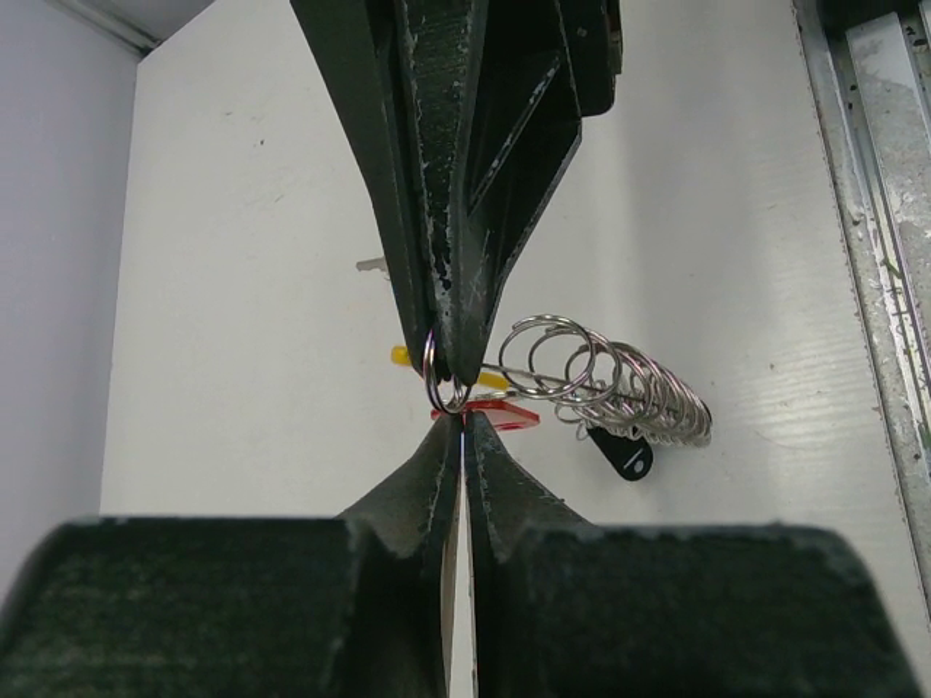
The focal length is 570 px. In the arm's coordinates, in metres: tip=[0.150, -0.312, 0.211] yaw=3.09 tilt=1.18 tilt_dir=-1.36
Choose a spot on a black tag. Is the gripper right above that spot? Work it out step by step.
Black tag: pixel (629, 454)
Going straight down, the gripper lands at: (661, 456)
Error right in the image ≈ -0.014 m
Error up in the image ≈ 0.000 m
Image right, in the arm's axes = (cos(yaw), sin(yaw)) = (cos(3.09), sin(3.09)) = (-0.999, 0.052)
Image up, in the arm's axes = (-sin(yaw), cos(yaw)) = (-0.052, -0.999)
Move = error right × image right + error up × image up = -0.014 × (-0.999, 0.052) + 0.000 × (-0.052, -0.999) = (0.014, -0.001) m
New position = tip + move = (0.150, -0.312) + (0.014, -0.001) = (0.164, -0.313) m
Length of the move = √(0.014² + (-0.001)²) = 0.014 m
Lined up (within 0.02 m)? 0.014 < 0.02, so yes
